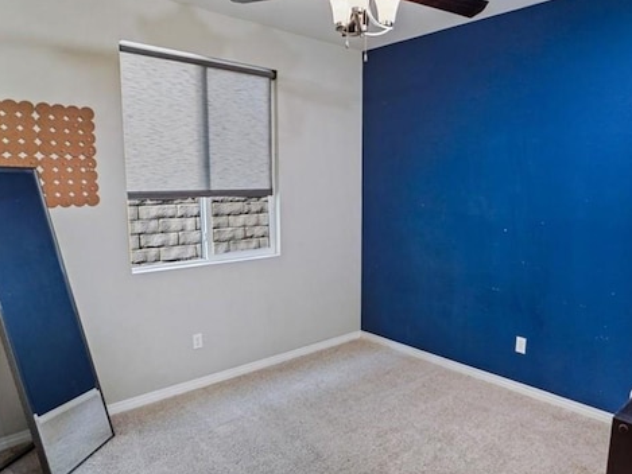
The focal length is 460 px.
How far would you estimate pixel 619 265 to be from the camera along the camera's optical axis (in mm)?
2517

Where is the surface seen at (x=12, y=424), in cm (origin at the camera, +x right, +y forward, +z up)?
(-164, 265, -103)

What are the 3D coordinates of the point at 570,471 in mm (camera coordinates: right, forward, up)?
(1277, 2167, -1179)

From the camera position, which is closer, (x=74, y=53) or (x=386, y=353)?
(x=74, y=53)

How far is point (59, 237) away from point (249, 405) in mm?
1501

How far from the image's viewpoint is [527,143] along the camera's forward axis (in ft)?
9.57

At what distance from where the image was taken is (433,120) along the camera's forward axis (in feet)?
11.5

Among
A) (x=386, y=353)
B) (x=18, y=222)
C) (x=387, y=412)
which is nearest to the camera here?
(x=18, y=222)

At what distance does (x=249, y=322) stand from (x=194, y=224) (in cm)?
84

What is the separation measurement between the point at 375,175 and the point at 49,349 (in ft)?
8.77

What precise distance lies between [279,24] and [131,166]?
1.45 meters

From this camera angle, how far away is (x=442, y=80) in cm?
340

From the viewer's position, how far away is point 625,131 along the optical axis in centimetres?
244

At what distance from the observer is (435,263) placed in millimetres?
3570

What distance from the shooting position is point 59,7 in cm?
264

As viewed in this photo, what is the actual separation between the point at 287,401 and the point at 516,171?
7.10 feet

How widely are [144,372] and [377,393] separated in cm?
155

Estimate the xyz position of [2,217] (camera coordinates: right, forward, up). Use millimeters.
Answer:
(-1484, 2350, 90)

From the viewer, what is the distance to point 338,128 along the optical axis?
3.91 metres

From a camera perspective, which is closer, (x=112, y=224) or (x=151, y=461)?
(x=151, y=461)

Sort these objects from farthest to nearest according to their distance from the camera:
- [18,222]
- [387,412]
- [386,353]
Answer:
1. [386,353]
2. [387,412]
3. [18,222]

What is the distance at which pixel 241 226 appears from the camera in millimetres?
3593

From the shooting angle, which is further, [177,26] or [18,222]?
[177,26]
